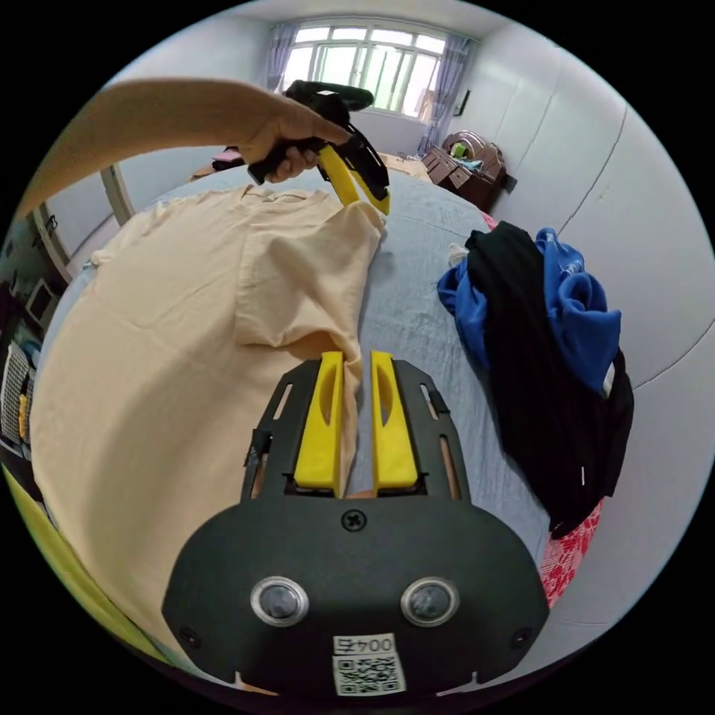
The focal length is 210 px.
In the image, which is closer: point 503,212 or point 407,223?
point 407,223

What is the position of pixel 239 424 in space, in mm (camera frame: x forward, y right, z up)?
(149, -98, -51)

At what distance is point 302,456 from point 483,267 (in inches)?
10.81

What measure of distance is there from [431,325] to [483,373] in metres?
0.084

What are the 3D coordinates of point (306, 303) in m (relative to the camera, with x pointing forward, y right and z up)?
(0.202, -0.054, 0.060)

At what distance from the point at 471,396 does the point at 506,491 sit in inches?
4.46

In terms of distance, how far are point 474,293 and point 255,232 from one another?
12.74 inches

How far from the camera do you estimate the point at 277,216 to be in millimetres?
283

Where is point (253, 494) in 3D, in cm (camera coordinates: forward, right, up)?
(5.4, -3.4, -4.3)

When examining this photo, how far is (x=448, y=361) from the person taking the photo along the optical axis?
0.215m

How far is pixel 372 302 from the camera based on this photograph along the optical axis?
23.3cm

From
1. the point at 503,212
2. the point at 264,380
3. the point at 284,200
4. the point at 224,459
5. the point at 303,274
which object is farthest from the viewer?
the point at 503,212

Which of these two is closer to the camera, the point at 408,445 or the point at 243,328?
the point at 408,445

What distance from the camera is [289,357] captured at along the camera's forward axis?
0.182m

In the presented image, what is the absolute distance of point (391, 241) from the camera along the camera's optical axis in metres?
0.301

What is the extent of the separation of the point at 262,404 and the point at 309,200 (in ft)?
1.232

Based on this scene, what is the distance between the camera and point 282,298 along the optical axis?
20.2 cm

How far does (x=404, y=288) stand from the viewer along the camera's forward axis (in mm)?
254

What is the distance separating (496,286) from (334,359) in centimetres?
20.2

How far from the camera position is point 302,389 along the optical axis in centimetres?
9.1

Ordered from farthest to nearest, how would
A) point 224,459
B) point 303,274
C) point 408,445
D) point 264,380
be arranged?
1. point 303,274
2. point 264,380
3. point 224,459
4. point 408,445

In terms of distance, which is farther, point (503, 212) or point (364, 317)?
point (503, 212)

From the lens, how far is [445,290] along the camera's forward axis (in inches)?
9.83
